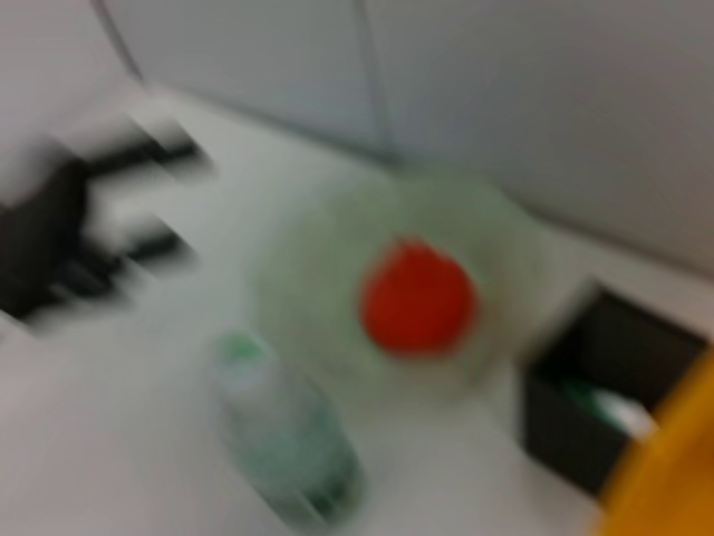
Which has the larger depth value, point (354, 359) or point (532, 366)?
Point (354, 359).
Does point (179, 413) sit beyond the 100 centimeters mark from the camera?
No.
Can you tell if point (267, 432) is more than 50 centimeters away from the camera?
No.
What's the range from the camera to point (626, 440) (centimeters)?
32.6 centimeters.
Give me the range from the camera to point (476, 429). Give it in centimeters.
45.0 centimeters.
Say how far point (179, 413) is from point (354, 359). Give it in centimeters.
13.8 centimeters.
What distance is point (553, 243) from the camera at (centimeters)?
54.6 centimeters.
